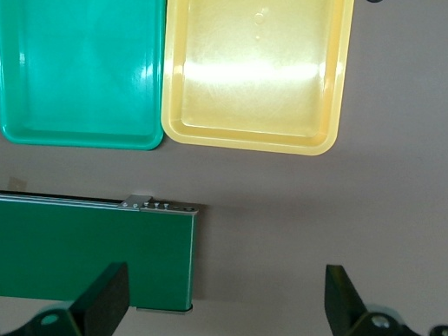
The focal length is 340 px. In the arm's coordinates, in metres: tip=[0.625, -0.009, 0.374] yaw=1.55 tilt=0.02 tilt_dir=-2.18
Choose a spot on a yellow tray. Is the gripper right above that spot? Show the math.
Yellow tray: pixel (260, 9)
Going straight down, the gripper lands at: (247, 163)
Gap right in the picture ~ 0.024 m
Gap up in the picture ~ 0.234 m
Picture right, in the arm's axes = (cos(yaw), sin(yaw)) = (cos(1.55), sin(1.55)) = (0.021, 1.000)
Picture up, in the arm's axes = (-sin(yaw), cos(yaw)) = (-1.000, 0.021)
Move = gap right * picture right + gap up * picture up = 0.024 * (0.021, 1.000) + 0.234 * (-1.000, 0.021) = (-0.233, 0.029) m
Goal = tip + move = (0.625, -0.009) + (-0.233, 0.029) = (0.392, 0.020) m
Distance to move = sqrt((-0.233)**2 + 0.029**2) = 0.235 m
Lined up (within 0.02 m)? 0.235 >= 0.02, so no
